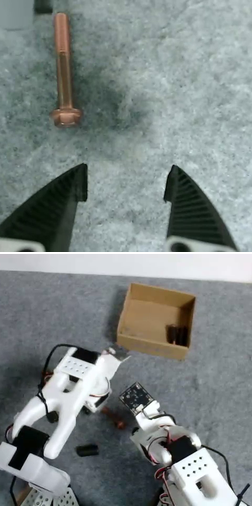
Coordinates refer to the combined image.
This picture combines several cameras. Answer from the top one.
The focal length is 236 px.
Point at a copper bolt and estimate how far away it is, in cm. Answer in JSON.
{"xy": [63, 73], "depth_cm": 14.7}
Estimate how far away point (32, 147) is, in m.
0.15
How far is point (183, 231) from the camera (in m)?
0.08
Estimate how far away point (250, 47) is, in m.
0.17
